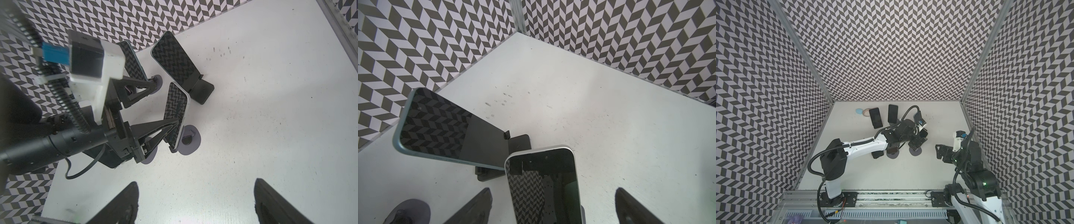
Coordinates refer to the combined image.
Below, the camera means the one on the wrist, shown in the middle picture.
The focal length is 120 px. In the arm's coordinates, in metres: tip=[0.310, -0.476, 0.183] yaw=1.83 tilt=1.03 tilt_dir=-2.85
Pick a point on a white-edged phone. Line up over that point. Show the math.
White-edged phone: at (544, 186)
Going straight down, the gripper lands at: (552, 198)
Offset right in the picture ≈ -0.009 m
Offset up in the picture ≈ 0.011 m
Picture right, in the arm's axes = (cos(yaw), sin(yaw)) = (cos(1.83), sin(1.83)) = (-0.256, 0.967)
Picture up, in the arm's axes = (-sin(yaw), cos(yaw)) = (-0.967, -0.256)
Move = offset right * picture right + offset up * picture up = -0.009 * (-0.256, 0.967) + 0.011 * (-0.967, -0.256) = (-0.008, -0.012) m
Target = tip + move = (0.310, -0.476) + (-0.008, -0.012) = (0.302, -0.488) m
Length of the move = sqrt((-0.008)^2 + (-0.012)^2) = 0.014 m
Lined up before moving (within 0.02 m)? 0.014 < 0.02, so yes
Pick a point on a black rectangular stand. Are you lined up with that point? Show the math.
Black rectangular stand: at (520, 142)
Going straight down, the gripper lands at: (552, 198)
Offset right in the picture ≈ -0.073 m
Offset up in the picture ≈ 0.105 m
Picture right, in the arm's axes = (cos(yaw), sin(yaw)) = (cos(1.83), sin(1.83)) = (-0.256, 0.967)
Picture up, in the arm's axes = (-sin(yaw), cos(yaw)) = (-0.967, -0.256)
Move = offset right * picture right + offset up * picture up = -0.073 * (-0.256, 0.967) + 0.105 * (-0.967, -0.256) = (-0.083, -0.097) m
Target = tip + move = (0.310, -0.476) + (-0.083, -0.097) = (0.227, -0.573) m
Length of the move = sqrt((-0.083)^2 + (-0.097)^2) = 0.128 m
Lined up (within 0.02 m)? 0.128 >= 0.02, so no
